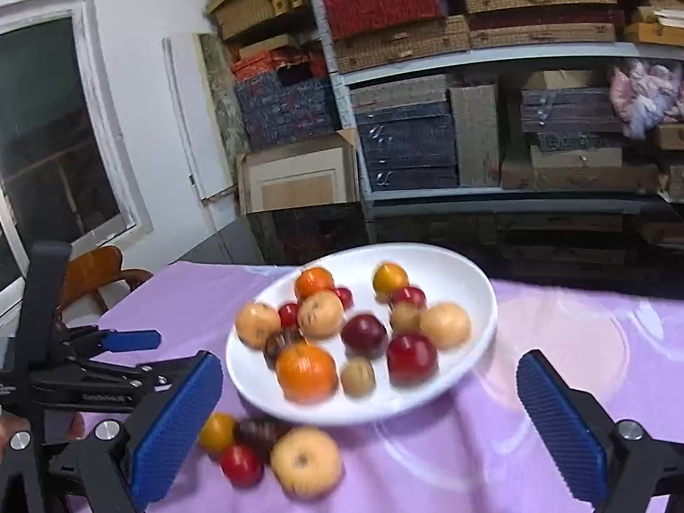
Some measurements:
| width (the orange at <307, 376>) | 45 mm |
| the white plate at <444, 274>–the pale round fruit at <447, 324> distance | 94 mm |
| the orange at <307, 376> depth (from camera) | 253 mm |
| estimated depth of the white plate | 366 mm |
